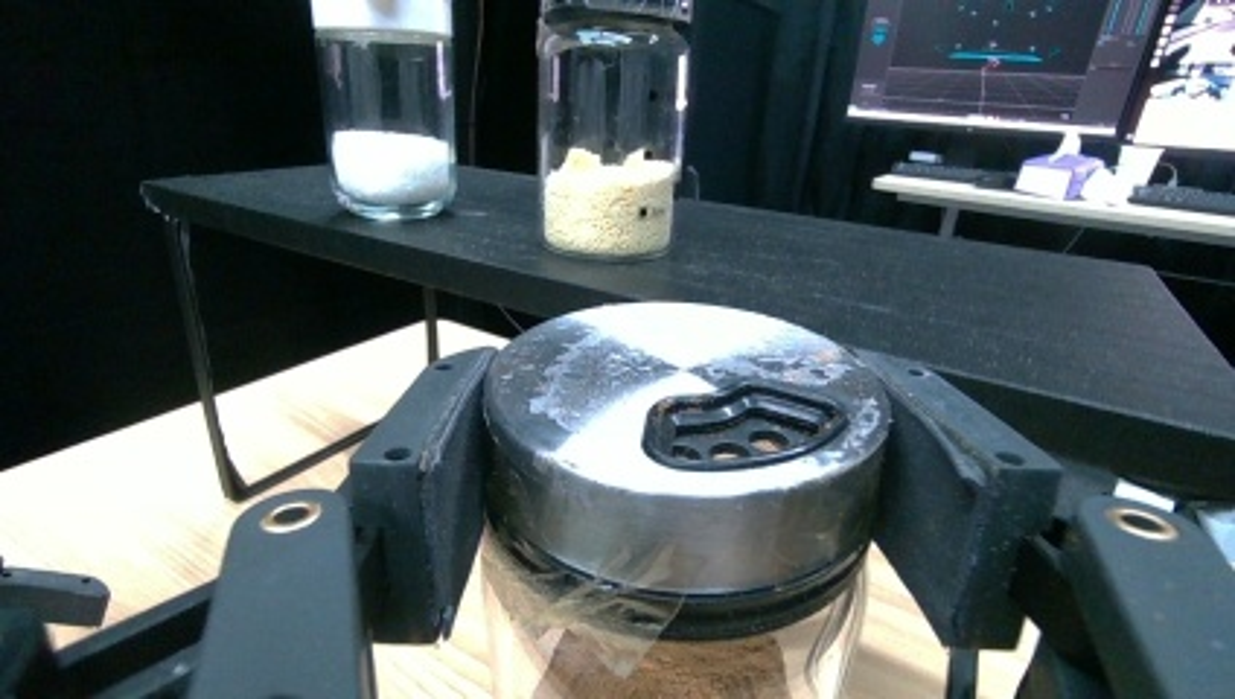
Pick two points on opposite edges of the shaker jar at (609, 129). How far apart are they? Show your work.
Actual size ~ 5.5 cm
Opposite edges: (540, 129), (683, 129)
Apparent size = 683 - 540 = 143 px
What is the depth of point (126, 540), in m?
0.40
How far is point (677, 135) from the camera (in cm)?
24.6
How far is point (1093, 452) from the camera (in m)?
0.16
